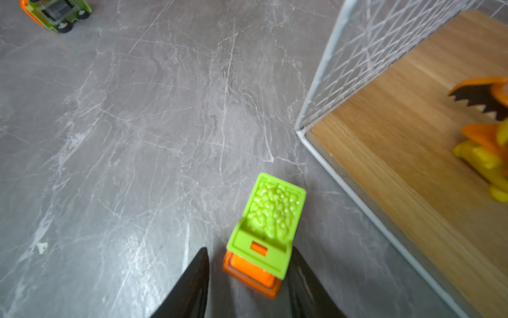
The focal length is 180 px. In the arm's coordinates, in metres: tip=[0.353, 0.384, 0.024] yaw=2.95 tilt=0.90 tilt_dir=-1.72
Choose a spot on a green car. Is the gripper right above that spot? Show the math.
Green car: pixel (55, 14)
Where the gripper would land: (245, 255)
Offset right in the image ≈ -0.192 m
Offset up in the image ≈ 0.201 m
Image right, in the arm's axes = (cos(yaw), sin(yaw)) = (cos(2.95), sin(2.95)) = (-0.982, 0.190)
Image up, in the arm's axes = (-sin(yaw), cos(yaw)) = (-0.190, -0.982)
Move = offset right × image right + offset up × image up = -0.192 × (-0.982, 0.190) + 0.201 × (-0.190, -0.982) = (0.150, -0.234) m
New position = tip + move = (0.353, 0.384) + (0.150, -0.234) = (0.503, 0.150) m
Distance to move = √(0.150² + (-0.234)²) = 0.278 m
Lined up (within 0.02 m)? 0.278 ≥ 0.02, so no
